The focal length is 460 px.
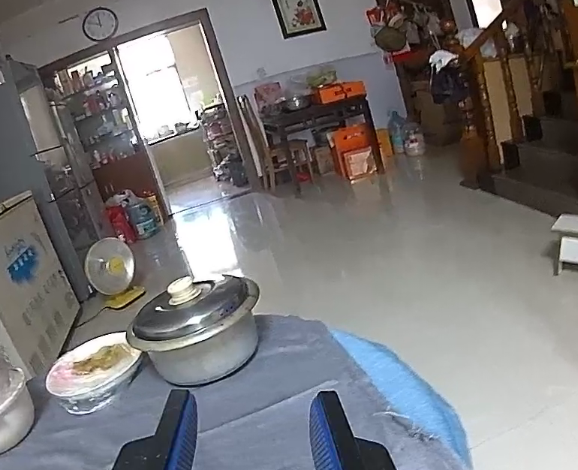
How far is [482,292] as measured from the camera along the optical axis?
1.839 m

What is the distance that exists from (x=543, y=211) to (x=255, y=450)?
250.0 cm

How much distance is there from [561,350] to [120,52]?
184.29 inches

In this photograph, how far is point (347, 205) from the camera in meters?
3.498

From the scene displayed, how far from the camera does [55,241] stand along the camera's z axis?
9.112ft

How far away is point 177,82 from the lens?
15.414 feet

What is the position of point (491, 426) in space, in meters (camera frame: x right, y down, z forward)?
(0.593, 0.528, 1.154)

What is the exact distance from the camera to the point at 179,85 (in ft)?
15.488

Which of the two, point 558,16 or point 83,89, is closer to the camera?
point 558,16

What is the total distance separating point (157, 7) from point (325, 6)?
1.749 m

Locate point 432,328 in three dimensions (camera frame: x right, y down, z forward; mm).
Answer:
(560, 350, 1703)

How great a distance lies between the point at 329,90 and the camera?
4051 mm

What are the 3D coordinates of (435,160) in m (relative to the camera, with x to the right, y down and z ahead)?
(1.383, -0.720, 4.198)

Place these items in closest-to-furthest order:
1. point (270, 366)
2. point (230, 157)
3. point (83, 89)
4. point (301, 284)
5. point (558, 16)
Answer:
1. point (270, 366)
2. point (301, 284)
3. point (558, 16)
4. point (83, 89)
5. point (230, 157)

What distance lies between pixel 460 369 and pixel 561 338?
0.396m

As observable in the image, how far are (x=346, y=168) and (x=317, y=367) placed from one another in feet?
12.375

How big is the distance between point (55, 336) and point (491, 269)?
223.6 cm

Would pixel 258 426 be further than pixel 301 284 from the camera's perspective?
No

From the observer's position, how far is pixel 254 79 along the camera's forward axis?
4.614m

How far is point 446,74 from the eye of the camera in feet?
9.384

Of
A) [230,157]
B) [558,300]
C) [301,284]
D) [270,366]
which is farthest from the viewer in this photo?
[230,157]

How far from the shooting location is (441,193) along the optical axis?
3.222 metres
